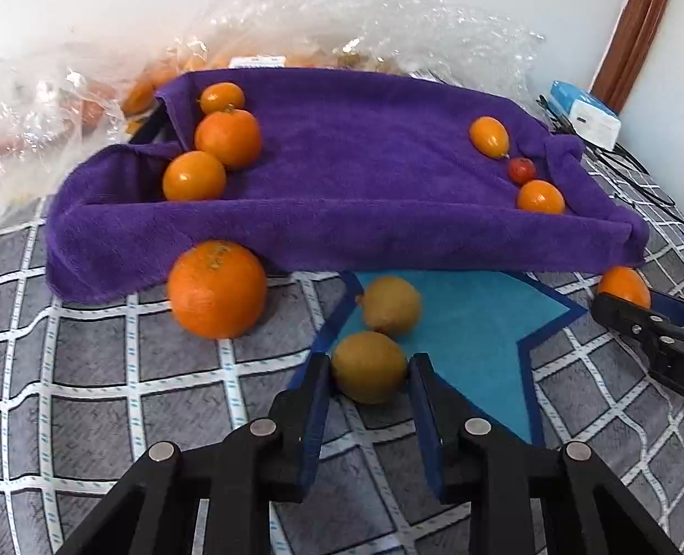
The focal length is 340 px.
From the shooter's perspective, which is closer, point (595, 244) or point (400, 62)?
point (595, 244)

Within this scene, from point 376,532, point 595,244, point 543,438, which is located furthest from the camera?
point 595,244

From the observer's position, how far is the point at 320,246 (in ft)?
0.479

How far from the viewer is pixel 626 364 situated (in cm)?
14.2

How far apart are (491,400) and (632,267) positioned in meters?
0.188

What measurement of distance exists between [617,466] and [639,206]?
32.3cm

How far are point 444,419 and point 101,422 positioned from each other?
126mm

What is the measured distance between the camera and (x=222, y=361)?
0.128 m

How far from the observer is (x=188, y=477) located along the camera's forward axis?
6.4 centimetres

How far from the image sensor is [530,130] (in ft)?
0.874

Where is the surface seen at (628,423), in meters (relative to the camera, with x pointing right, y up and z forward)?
(0.146, -0.077, 0.117)

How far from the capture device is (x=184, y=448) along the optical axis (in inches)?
4.07

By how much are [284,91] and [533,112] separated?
32.7 cm

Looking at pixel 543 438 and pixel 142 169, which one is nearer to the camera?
pixel 543 438

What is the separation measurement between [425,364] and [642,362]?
0.160 m

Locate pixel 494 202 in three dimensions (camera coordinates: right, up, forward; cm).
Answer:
(10.3, 5.2, 21.2)

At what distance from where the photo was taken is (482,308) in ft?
0.524

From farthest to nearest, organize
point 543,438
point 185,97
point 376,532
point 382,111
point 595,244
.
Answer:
point 382,111
point 185,97
point 595,244
point 543,438
point 376,532

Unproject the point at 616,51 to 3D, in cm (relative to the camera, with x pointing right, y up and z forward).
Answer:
(50.5, 43.2, 37.1)

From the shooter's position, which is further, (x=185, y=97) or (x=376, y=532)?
(x=185, y=97)

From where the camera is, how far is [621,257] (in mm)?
184

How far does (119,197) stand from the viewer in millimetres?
139
